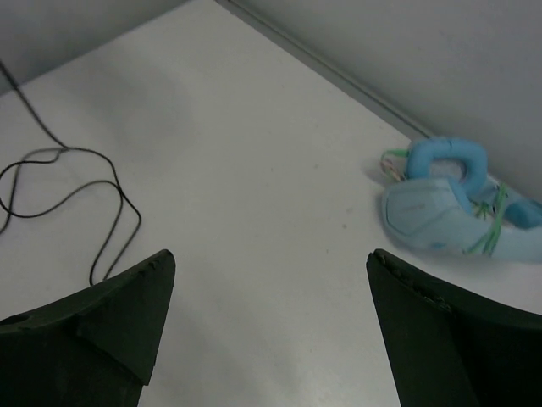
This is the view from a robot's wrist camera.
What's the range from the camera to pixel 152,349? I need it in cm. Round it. about 12 cm
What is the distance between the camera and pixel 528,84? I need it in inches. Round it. about 18 in
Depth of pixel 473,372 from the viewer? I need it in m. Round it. about 0.07 m
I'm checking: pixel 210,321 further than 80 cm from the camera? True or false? false
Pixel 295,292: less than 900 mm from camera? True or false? true
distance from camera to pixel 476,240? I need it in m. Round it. about 0.36 m
